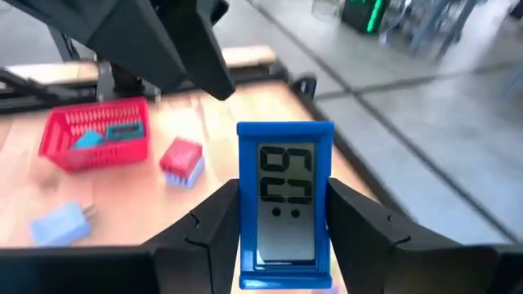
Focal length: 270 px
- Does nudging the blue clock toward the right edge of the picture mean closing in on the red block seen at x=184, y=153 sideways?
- No
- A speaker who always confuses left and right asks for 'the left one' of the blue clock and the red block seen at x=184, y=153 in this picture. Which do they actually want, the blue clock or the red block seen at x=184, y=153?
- The blue clock
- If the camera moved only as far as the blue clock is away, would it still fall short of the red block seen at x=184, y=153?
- Yes
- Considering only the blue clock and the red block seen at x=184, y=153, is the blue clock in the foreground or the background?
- The foreground
